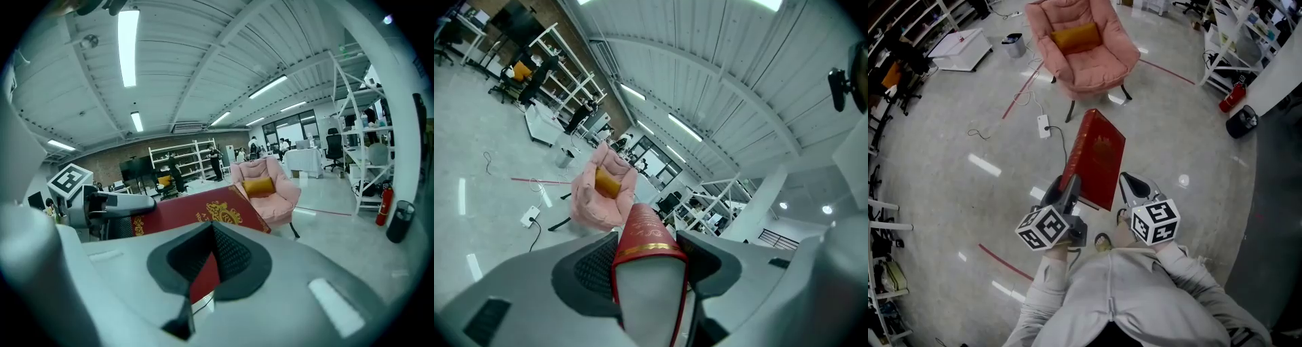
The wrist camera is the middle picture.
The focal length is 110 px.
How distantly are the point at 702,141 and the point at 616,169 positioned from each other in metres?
2.66

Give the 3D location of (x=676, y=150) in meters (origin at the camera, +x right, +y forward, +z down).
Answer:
(1.203, 5.162, -1.068)

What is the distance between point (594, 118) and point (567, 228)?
4873 millimetres

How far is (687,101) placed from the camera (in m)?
2.54

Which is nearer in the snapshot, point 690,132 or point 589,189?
point 589,189

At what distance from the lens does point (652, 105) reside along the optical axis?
13.307 feet

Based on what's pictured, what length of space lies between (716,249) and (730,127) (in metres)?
2.86

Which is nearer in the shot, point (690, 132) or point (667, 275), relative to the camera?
point (667, 275)

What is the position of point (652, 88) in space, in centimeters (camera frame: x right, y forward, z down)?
(5.5, 309.1, -267.3)

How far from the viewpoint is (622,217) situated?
1.04 meters

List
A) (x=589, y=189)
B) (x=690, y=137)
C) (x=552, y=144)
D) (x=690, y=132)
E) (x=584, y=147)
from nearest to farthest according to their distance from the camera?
1. (x=589, y=189)
2. (x=552, y=144)
3. (x=690, y=132)
4. (x=584, y=147)
5. (x=690, y=137)

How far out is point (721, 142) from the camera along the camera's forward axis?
2.75m

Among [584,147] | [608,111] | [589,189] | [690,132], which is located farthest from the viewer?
[608,111]

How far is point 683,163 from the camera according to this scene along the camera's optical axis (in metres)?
5.51

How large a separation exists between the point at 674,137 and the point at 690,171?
6.277ft

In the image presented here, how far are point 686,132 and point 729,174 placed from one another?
212.8 centimetres

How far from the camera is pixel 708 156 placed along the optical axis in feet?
12.83

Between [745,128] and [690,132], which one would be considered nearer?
[745,128]

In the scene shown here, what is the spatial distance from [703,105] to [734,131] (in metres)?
0.89

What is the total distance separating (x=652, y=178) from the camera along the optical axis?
3.33 meters

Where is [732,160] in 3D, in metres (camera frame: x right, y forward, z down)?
(2.354, 2.861, -0.391)

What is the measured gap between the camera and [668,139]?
5.19m

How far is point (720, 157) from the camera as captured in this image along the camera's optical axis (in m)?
2.97
